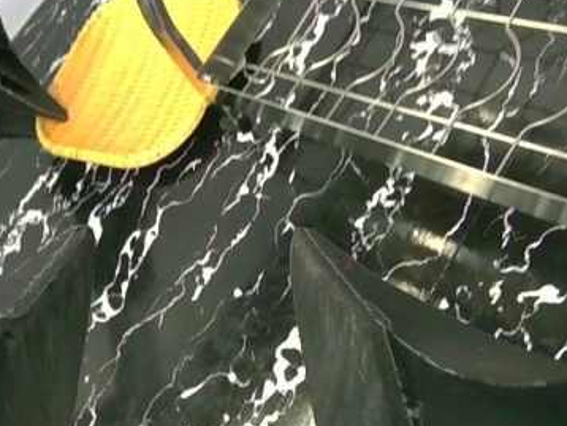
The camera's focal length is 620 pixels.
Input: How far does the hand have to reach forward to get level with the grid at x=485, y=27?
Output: Around 28.0 cm
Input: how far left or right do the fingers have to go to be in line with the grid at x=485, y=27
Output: Right by 21.1 cm
